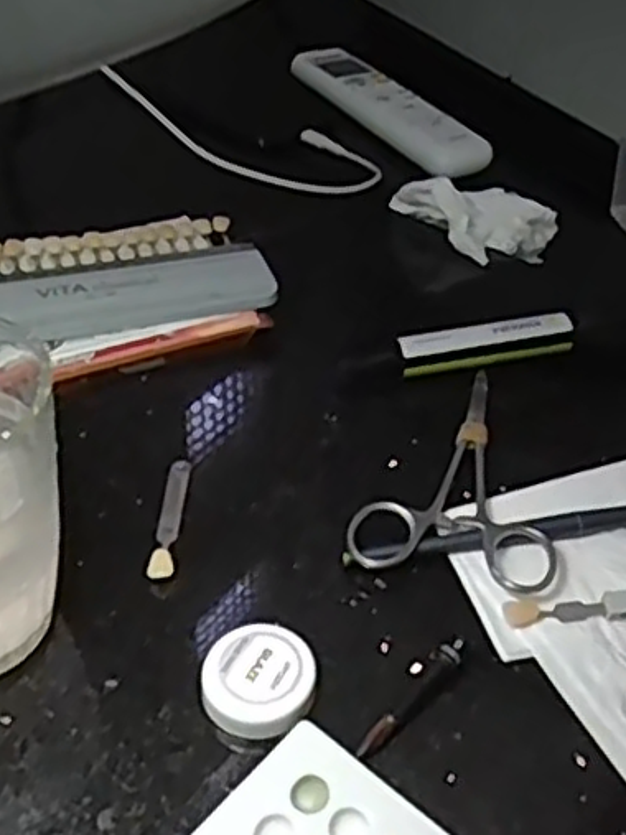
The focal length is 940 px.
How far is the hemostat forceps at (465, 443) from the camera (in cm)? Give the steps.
Edge pixels: (484, 371), (347, 564)
True size across the line of sight ~ 8.8 cm
Apparent size = sqrt((484 - 347)**2 + (564 - 371)**2) = 237 px
Distance = focal length * true size / apparent size = 940 * 8.8 / 237 = 34.9 cm
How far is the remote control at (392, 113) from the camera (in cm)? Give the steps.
Edge pixels: (298, 52), (480, 171)
True size across the line of sight ~ 14.7 cm
Apparent size = sqrt((480 - 298)**2 + (171 - 52)**2) = 217 px
Distance = focal length * true size / apparent size = 940 * 14.7 / 217 = 63.7 cm
